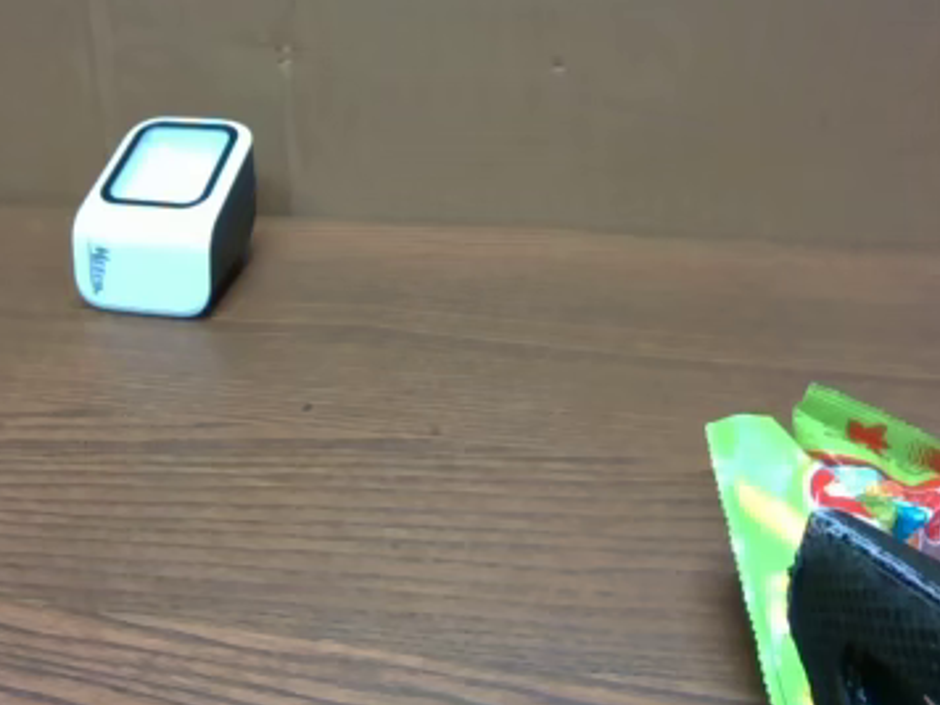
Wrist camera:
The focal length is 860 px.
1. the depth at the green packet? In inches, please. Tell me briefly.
Close to 12.5 inches.
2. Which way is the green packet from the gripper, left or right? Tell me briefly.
From what I can see, right.
